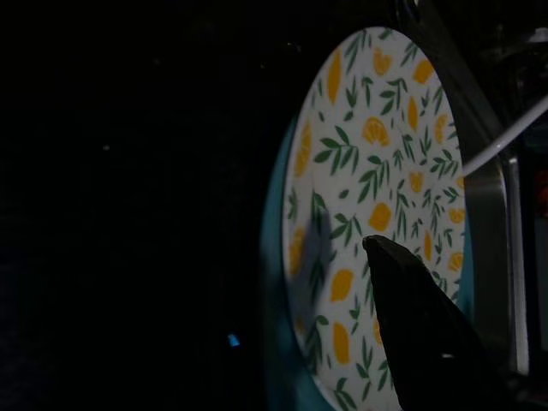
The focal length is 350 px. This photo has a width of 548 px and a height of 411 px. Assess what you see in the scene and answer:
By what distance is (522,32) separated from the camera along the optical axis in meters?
0.405

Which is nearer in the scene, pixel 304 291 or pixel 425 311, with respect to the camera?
pixel 425 311

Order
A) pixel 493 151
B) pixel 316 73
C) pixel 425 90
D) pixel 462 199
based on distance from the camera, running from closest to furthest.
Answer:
1. pixel 316 73
2. pixel 425 90
3. pixel 462 199
4. pixel 493 151

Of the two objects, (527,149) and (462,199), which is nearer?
(462,199)

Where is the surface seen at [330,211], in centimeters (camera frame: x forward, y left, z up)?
(13.9, -2.1, -0.3)

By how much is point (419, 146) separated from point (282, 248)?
0.433 ft

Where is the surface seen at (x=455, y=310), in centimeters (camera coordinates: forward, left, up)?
(7.4, -3.8, -2.3)

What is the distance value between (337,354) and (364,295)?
27 mm

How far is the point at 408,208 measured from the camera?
0.198 m

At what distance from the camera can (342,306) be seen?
14.4cm

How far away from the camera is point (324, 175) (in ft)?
0.439

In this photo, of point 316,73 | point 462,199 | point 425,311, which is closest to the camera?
point 425,311

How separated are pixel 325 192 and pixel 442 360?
79 mm

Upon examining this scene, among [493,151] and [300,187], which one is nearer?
[300,187]

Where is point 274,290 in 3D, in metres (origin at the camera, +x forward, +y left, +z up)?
(0.102, 0.001, -0.026)

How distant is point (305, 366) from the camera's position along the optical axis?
0.117 m

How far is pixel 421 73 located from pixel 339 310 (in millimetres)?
131

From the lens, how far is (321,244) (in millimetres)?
133

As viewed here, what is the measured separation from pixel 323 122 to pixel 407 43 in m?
0.076

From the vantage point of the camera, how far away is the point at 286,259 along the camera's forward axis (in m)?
0.106

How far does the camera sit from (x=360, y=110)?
6.16 inches

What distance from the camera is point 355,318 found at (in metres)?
0.149

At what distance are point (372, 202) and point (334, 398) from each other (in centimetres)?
8.4
